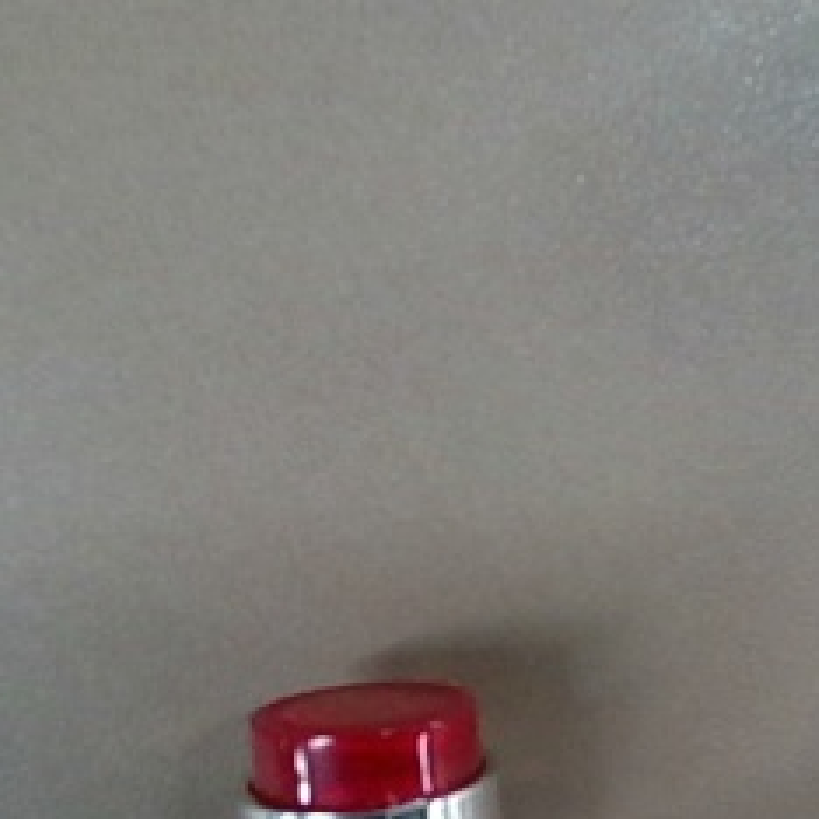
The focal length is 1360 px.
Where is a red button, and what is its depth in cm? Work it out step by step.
Position in the image: (351, 747)
Endpoints: (253, 747), (481, 747)
Span in the image = 481 - 253 = 228 px
Real span ≈ 2.3 cm
Distance = focal length · real span / span in the image = 1360 · 2.3 / 228 = 13.7 cm
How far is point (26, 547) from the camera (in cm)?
14.8
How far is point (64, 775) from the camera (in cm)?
15.2
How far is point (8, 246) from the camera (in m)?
0.14
